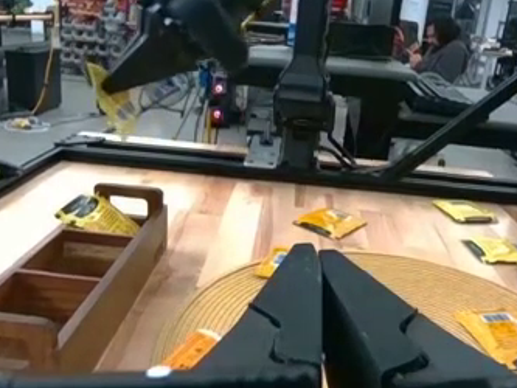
### Which way is the wooden box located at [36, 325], left or right of the gripper jaws?
left

### wrist camera vertical offset from the gripper's centerline to the wooden box
(Unit: centimeters)
12.7 centimeters down

### How far ahead of the fingertips is the wooden box, measured along the gripper's pointing direction (centimeters)?
around 15.4 centimeters

